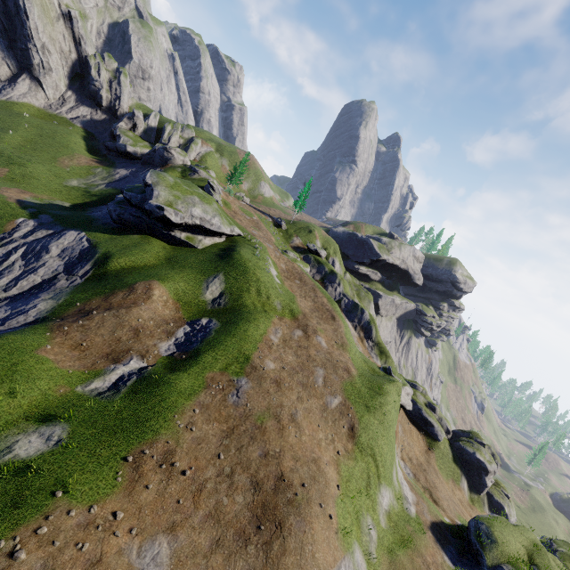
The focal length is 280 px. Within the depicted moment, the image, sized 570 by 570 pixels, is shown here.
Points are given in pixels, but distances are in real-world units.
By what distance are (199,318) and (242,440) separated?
501 inches

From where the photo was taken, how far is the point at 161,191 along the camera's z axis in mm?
32719

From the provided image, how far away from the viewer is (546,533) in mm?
65312

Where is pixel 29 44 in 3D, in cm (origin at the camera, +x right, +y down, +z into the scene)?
(-4905, -4631, 5478)

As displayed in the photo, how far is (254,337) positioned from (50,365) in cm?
1399

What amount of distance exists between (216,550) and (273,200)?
2901 inches

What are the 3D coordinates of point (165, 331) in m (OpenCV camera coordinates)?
(-10.02, 3.91, 23.83)

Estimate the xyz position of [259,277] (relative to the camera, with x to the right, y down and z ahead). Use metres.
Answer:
(-2.86, -0.85, 32.16)

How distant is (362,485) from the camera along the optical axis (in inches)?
776

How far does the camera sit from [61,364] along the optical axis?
1809 cm

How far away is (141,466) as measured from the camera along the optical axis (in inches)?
548

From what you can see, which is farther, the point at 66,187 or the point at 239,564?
the point at 66,187

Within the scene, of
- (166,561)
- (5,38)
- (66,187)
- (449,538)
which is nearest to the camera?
(166,561)

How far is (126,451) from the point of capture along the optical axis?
1429 cm

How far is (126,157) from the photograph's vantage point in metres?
57.5

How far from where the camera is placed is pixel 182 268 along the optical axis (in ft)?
101

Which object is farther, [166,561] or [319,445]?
[319,445]

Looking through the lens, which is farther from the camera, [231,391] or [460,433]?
[460,433]

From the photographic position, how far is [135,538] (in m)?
11.6

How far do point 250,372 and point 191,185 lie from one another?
2764 centimetres

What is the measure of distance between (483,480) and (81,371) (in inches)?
1822

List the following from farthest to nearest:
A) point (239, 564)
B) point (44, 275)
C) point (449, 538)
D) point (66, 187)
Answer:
point (66, 187) → point (44, 275) → point (449, 538) → point (239, 564)

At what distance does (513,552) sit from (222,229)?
40.5 m
